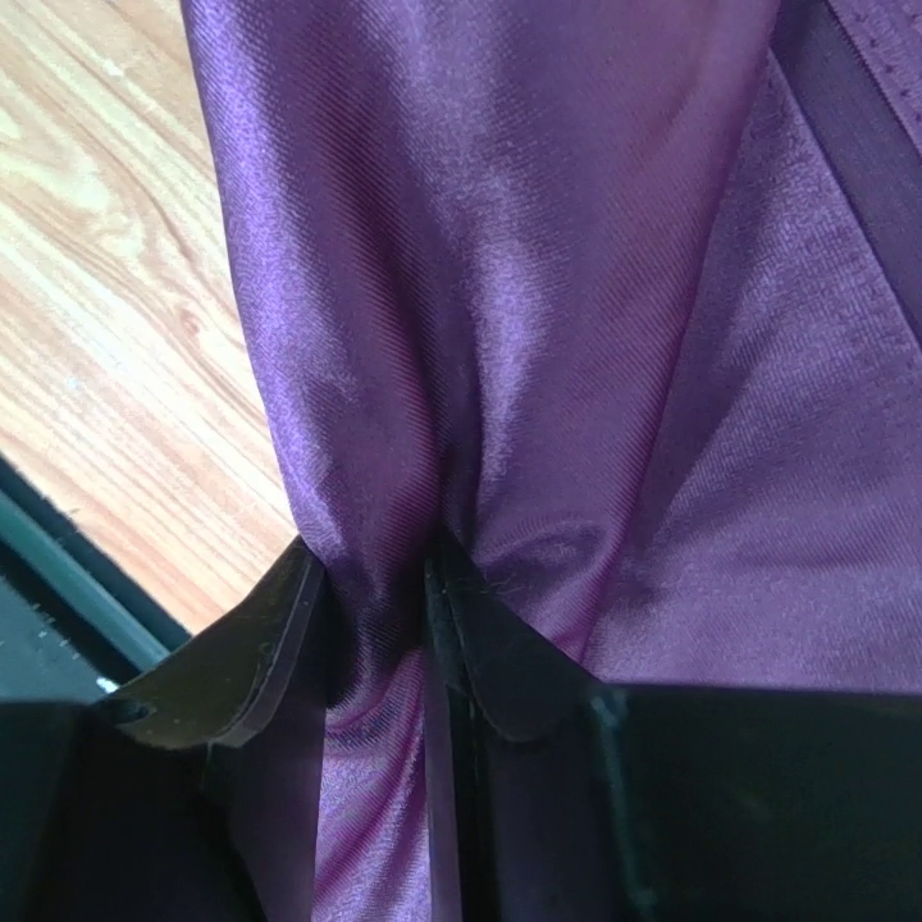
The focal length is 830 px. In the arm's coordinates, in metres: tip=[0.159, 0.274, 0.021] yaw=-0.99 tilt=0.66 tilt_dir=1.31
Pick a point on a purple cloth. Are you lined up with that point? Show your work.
Purple cloth: pixel (592, 369)
Where the gripper would land if lowered vertically: (393, 530)
Gap right in the picture ≈ 0.038 m
Gap up in the picture ≈ 0.040 m
Picture right, in the arm's axes = (cos(yaw), sin(yaw)) = (cos(-0.99), sin(-0.99)) = (0.549, -0.836)
Picture up, in the arm's axes = (-sin(yaw), cos(yaw)) = (0.836, 0.549)
Move = gap right × picture right + gap up × picture up = 0.038 × (0.549, -0.836) + 0.040 × (0.836, 0.549) = (0.054, -0.010) m
Goal = tip + move = (0.159, 0.274) + (0.054, -0.010) = (0.213, 0.264) m
Length of the move = √(0.054² + (-0.010)²) = 0.055 m
Lined up (within 0.02 m)? 0.055 ≥ 0.02, so no
